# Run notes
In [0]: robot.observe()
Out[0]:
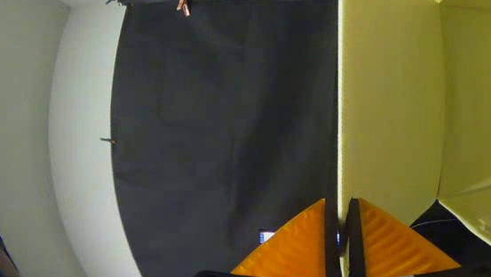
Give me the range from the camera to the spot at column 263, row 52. 109.2 centimeters
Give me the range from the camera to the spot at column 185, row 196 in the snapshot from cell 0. 120.6 centimeters
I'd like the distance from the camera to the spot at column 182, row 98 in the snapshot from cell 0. 120.5 centimeters
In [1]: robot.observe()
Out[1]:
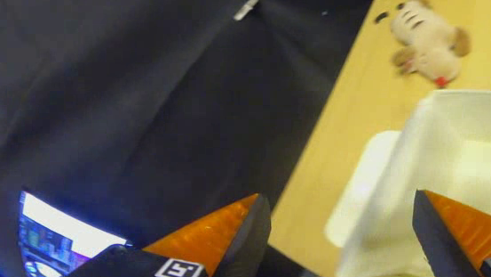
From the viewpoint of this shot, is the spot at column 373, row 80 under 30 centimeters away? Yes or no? No
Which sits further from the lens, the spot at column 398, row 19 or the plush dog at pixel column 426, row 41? The spot at column 398, row 19
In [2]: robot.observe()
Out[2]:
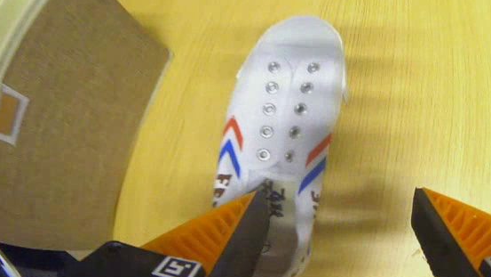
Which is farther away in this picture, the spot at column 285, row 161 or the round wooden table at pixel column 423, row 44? The round wooden table at pixel column 423, row 44
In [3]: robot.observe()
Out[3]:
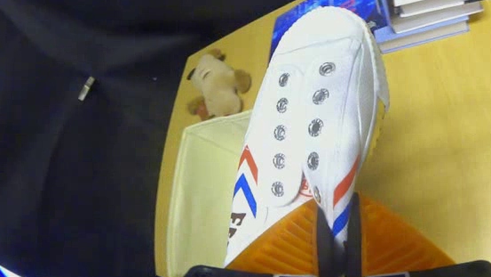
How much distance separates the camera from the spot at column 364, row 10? 42.4 centimeters
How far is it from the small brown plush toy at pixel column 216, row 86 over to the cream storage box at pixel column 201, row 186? 31.1 centimeters
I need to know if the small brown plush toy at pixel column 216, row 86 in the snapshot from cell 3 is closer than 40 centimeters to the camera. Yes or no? No
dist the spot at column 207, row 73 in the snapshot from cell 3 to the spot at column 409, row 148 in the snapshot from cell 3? 51.4 centimeters
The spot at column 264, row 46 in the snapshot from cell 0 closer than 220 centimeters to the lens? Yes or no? Yes
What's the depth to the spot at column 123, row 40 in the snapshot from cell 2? 24.3 centimeters
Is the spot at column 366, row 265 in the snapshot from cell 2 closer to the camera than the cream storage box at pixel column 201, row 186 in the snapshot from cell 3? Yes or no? Yes
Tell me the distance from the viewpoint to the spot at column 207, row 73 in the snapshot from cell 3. 70.7 centimeters
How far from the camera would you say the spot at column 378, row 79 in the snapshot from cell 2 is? 22.9 centimeters
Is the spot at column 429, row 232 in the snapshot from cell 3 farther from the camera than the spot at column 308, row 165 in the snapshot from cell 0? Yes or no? No
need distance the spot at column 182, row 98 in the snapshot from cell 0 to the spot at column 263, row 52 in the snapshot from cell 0 40.4 centimeters
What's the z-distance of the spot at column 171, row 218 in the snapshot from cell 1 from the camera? 88.8 centimeters
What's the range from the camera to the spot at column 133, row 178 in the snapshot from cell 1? 84.1 centimeters
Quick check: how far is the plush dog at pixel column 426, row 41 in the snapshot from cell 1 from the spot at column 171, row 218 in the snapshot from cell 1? 88.6 centimeters
